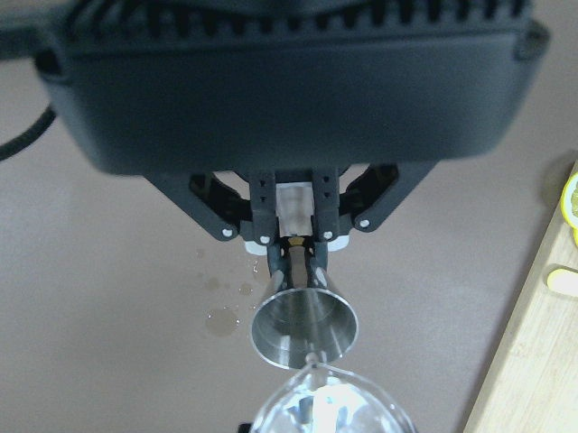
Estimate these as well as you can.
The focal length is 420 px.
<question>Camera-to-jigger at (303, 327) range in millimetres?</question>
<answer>214</answer>
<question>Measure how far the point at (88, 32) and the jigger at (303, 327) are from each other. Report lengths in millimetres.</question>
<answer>173</answer>
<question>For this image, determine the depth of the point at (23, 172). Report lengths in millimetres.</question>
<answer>359</answer>
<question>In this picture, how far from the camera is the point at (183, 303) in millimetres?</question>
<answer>387</answer>
